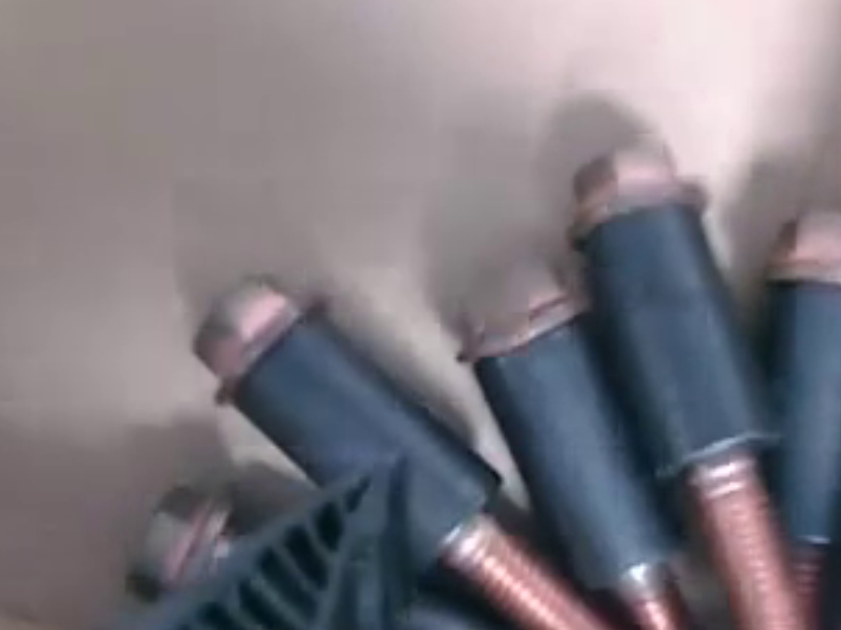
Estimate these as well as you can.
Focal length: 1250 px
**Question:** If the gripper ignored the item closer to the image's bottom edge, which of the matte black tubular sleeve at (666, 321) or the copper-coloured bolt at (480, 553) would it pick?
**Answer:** the matte black tubular sleeve

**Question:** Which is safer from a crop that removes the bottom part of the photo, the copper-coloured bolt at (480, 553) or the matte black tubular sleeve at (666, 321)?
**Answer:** the matte black tubular sleeve

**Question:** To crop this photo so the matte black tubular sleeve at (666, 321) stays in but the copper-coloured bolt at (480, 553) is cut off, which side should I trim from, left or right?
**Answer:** left

